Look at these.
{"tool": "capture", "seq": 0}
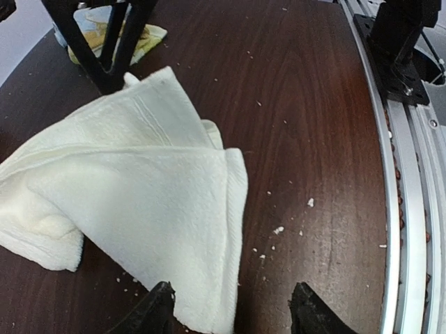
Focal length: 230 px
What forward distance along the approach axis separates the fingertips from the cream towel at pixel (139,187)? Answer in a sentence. Along where the gripper points, the separation between its tips and the cream towel at pixel (139,187) is 6.3 centimeters.
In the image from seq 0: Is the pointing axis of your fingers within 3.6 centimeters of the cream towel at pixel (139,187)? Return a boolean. false
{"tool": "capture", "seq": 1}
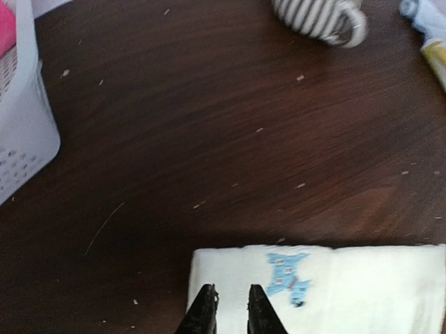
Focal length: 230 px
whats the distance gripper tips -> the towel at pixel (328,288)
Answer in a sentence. Measured from the fingertips, the towel at pixel (328,288) is 10.4 centimeters away.
